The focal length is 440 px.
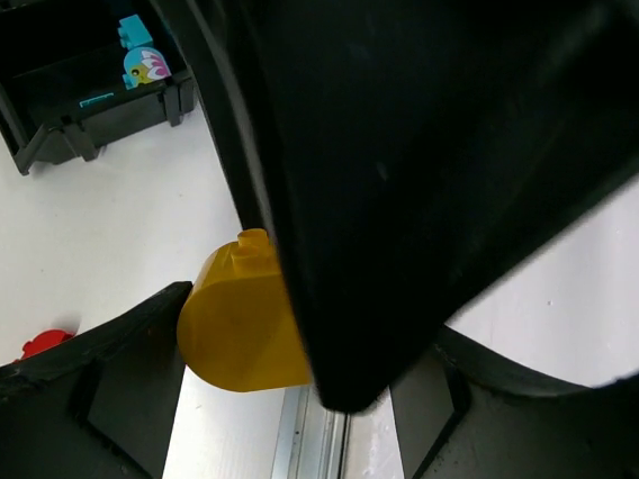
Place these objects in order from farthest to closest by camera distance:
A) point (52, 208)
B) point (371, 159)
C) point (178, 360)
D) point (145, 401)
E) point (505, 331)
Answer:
point (505, 331) > point (52, 208) > point (178, 360) > point (145, 401) > point (371, 159)

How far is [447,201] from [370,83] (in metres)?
0.022

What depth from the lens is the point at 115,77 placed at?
0.442m

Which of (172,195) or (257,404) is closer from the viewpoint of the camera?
(257,404)

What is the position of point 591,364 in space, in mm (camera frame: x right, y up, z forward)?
(311, -144, 509)

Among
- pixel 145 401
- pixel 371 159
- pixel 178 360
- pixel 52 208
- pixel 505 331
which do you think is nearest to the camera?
pixel 371 159

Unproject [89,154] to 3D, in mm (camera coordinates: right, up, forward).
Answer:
(-216, 80, 406)

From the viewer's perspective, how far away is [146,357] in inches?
4.08

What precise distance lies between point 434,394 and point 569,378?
501 millimetres

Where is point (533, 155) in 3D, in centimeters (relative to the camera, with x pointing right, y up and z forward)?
(3.3, 1.3, 6.9)

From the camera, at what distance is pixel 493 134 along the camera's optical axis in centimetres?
6.6

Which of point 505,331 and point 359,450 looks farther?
point 505,331

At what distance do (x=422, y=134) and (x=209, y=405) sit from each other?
38.7 centimetres

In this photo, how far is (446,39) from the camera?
0.060 meters

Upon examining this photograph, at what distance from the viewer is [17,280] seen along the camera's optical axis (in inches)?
14.86

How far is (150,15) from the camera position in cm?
42.6

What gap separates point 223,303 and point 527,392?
0.082 meters

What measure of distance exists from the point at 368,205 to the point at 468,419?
3.9 cm

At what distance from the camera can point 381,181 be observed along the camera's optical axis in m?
0.065

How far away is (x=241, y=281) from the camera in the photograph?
12.0cm

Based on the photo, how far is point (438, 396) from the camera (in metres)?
0.086

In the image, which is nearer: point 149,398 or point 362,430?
point 149,398

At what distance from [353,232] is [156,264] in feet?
1.246
